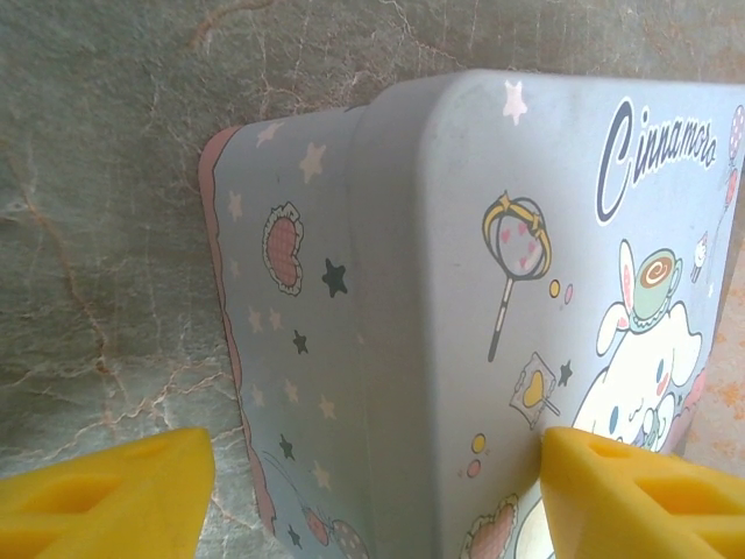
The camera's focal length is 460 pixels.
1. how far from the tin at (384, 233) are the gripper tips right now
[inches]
2.1 inches
